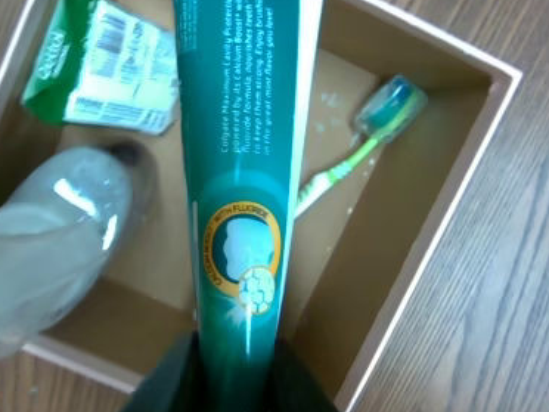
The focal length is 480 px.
Question: how far apart the point at (9, 185) and the point at (191, 353)
Measure in m. No need to be exact. Just the number.
Answer: 0.18

Question: distance the point at (338, 67) and the point at (347, 12)
Measure in m. No need to be exact. Just the number.
Answer: 0.09

Question: From where the camera is, is the point at (37, 126) the more distant one compared to the point at (546, 226)?
Answer: No.

Question: Would you say the point at (191, 353) or the point at (347, 12) is farther from the camera?
Answer: point at (347, 12)

Question: nearer the camera? the point at (338, 67) or the point at (9, 185)
Answer: point at (9, 185)

Question: I'd like the distance from the camera to the point at (481, 371). Measure in m. No need to be exact. Just the number.
Answer: 0.33

Question: How distant is the point at (37, 126) from the point at (481, 371), in m? No need to be exact. Just the number.
Answer: 0.31

